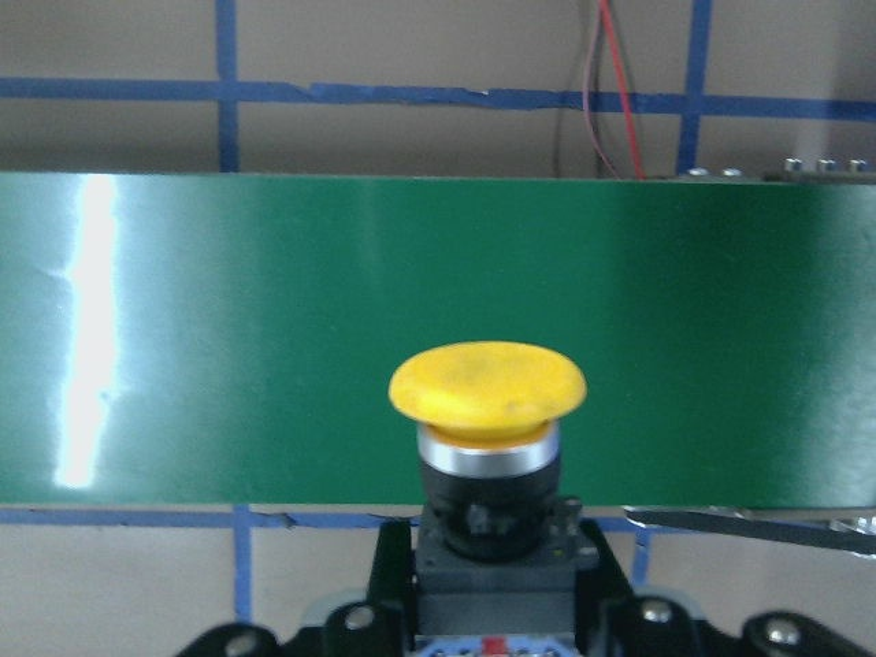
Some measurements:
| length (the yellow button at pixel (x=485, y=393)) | 4.3cm |
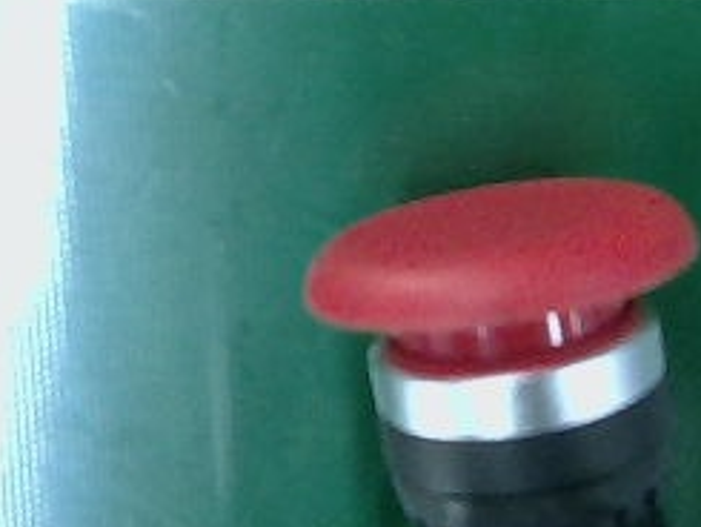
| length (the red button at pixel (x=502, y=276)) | 4.1cm |
